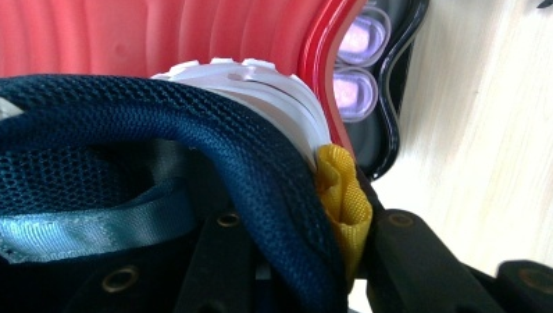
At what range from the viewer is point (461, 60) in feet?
1.315

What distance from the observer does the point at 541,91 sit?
0.371 meters

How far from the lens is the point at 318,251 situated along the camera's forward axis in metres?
0.068

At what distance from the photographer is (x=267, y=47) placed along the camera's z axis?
18.6 cm

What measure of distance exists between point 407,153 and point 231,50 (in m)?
0.356

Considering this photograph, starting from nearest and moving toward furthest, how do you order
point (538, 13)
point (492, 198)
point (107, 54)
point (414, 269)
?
point (414, 269) → point (107, 54) → point (538, 13) → point (492, 198)

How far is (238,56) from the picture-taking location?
189mm

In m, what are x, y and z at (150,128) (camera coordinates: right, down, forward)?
(-0.030, -0.007, 0.072)

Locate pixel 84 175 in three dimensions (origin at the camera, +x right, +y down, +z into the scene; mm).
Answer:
(-51, 5, 78)

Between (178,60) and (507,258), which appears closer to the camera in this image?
(178,60)

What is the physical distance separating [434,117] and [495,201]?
0.456 feet

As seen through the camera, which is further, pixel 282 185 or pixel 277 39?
pixel 277 39

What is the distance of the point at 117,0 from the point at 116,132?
5.62 inches

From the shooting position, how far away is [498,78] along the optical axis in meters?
0.388

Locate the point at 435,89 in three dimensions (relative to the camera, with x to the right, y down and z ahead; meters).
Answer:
(0.221, -0.093, 0.422)

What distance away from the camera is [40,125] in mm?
65

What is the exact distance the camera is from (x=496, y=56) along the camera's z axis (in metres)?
0.384

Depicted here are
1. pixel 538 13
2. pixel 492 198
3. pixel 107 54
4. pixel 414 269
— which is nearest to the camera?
pixel 414 269

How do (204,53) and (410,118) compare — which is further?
(410,118)

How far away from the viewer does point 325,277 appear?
6.7 cm

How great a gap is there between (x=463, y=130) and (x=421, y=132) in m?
0.052

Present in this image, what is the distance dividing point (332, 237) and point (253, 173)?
0.078 ft

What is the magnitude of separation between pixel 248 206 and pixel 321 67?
131mm
